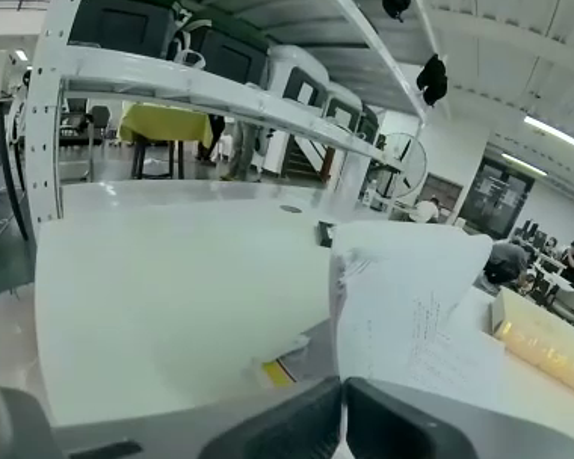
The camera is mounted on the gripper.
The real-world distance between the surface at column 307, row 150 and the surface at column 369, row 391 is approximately 507 centimetres.
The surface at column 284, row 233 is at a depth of 44 centimetres.
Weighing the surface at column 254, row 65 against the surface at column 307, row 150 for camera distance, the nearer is the surface at column 254, row 65.
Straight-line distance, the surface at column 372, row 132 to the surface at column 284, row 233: 122 centimetres.
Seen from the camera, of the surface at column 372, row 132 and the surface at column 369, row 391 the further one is the surface at column 372, row 132.
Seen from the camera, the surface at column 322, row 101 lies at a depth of 95 centimetres.
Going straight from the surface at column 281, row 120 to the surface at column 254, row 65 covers 23 centimetres.
